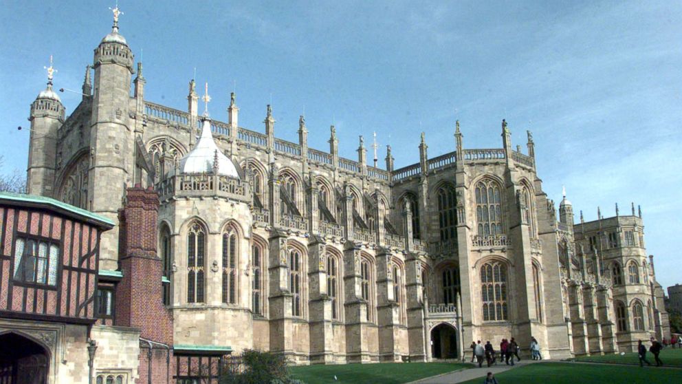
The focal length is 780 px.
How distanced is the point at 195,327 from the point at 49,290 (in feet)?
48.3

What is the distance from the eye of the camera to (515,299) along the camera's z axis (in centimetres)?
5631

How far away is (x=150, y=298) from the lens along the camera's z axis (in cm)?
2809

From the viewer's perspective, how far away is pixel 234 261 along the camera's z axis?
134 feet

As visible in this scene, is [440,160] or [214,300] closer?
[214,300]

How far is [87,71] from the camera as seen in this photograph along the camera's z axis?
52344mm

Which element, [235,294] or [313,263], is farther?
[313,263]

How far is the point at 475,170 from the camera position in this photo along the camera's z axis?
5975cm

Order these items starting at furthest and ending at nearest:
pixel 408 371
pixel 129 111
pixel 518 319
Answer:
pixel 518 319 > pixel 129 111 > pixel 408 371

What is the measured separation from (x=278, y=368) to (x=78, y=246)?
829cm

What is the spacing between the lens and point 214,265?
131 ft

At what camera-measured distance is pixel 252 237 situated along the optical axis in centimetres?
4659

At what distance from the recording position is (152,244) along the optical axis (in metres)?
29.2

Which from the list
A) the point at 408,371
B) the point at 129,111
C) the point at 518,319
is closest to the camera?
the point at 408,371

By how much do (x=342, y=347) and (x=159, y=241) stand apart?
16.8 metres

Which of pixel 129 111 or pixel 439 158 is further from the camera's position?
pixel 439 158

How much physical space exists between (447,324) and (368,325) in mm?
6170

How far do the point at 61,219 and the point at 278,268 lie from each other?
22.2 meters

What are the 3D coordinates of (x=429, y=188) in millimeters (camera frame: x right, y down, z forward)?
(7025, -301, 62094)

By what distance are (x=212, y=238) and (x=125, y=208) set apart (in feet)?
33.6

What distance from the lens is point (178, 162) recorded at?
43281 mm

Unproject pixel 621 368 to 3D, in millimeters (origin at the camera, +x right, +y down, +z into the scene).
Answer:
(13173, 8271, 36625)

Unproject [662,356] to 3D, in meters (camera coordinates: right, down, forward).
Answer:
(19.44, 9.96, 47.22)
